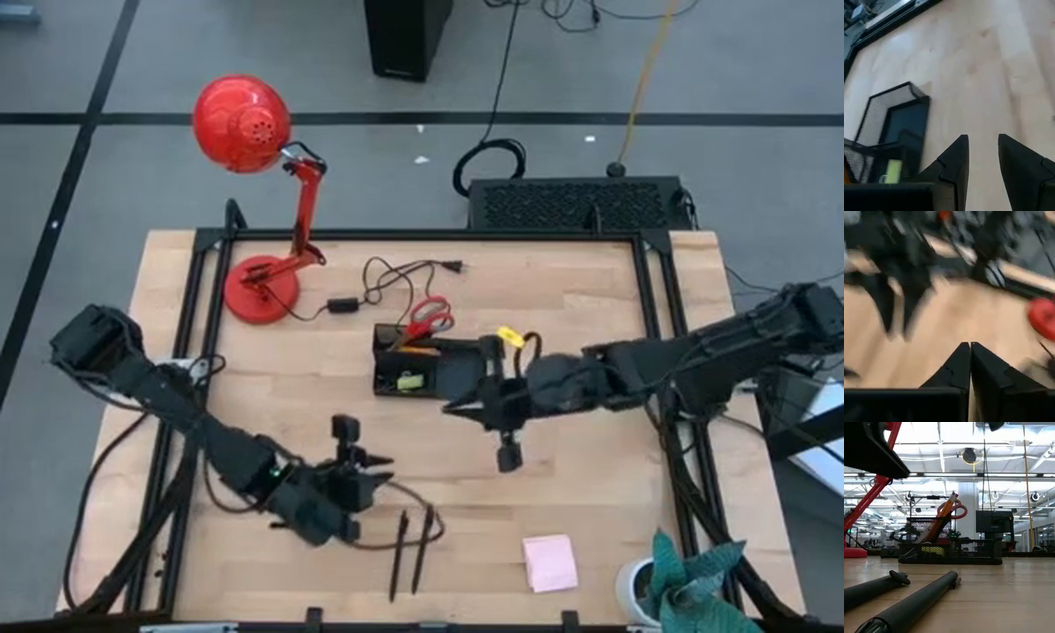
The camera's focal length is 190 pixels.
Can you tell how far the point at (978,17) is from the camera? 15.2 inches
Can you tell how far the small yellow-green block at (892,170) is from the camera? 10.1 inches
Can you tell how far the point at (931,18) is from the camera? 19.7 inches
